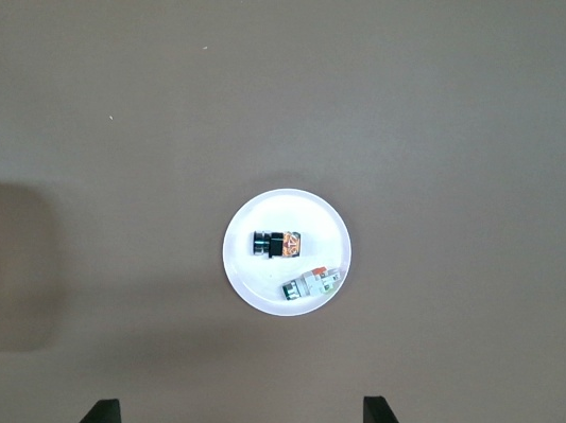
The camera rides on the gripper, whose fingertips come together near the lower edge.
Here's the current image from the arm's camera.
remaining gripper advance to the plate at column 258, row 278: 17.6in
